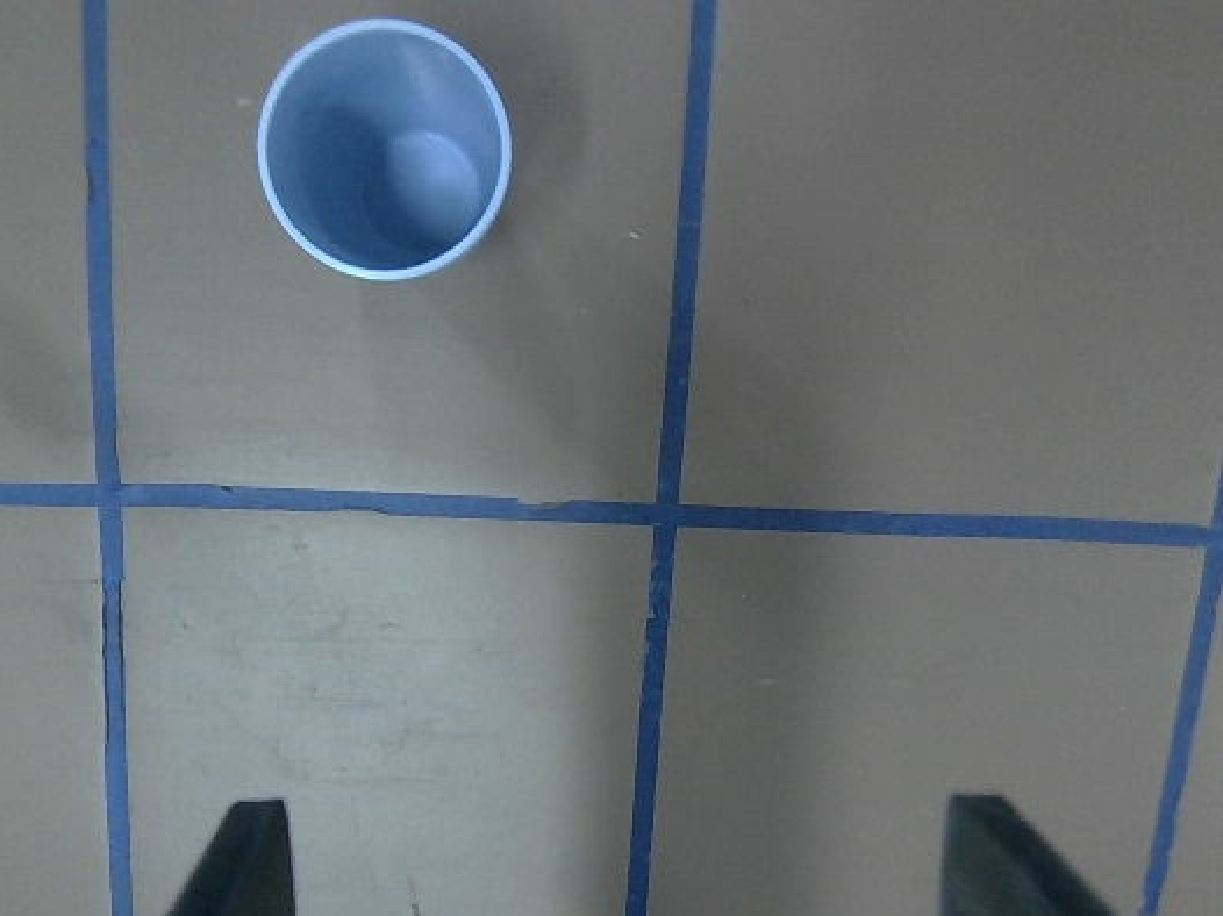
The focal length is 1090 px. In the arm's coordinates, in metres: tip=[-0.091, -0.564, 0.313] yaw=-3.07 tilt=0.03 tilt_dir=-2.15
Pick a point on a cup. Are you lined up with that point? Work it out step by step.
Cup: pixel (387, 140)
Spot straight below the gripper: (568, 510)
Offset right in the image ~ -0.071 m
Offset up in the image ~ 0.152 m
Image right, in the arm's axes = (cos(yaw), sin(yaw)) = (cos(-3.07), sin(-3.07)) = (-0.997, -0.072)
Image up, in the arm's axes = (-sin(yaw), cos(yaw)) = (0.072, -0.997)
Move = offset right * image right + offset up * image up = -0.071 * (-0.997, -0.072) + 0.152 * (0.072, -0.997) = (0.082, -0.146) m
Target = tip + move = (-0.091, -0.564) + (0.082, -0.146) = (-0.009, -0.710) m
Length of the move = sqrt(0.082**2 + (-0.146)**2) = 0.167 m
Lined up (within 0.02 m)? 0.167 >= 0.02, so no
